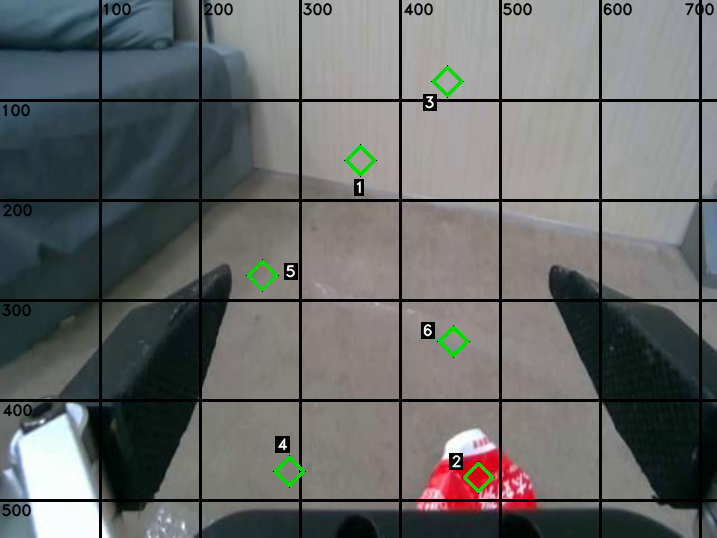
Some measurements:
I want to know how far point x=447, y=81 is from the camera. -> Approx. 95.5 cm
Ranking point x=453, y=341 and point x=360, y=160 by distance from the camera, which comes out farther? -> Point x=360, y=160
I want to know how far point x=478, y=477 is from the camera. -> Approx. 45.0 cm
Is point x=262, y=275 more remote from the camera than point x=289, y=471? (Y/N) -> Y
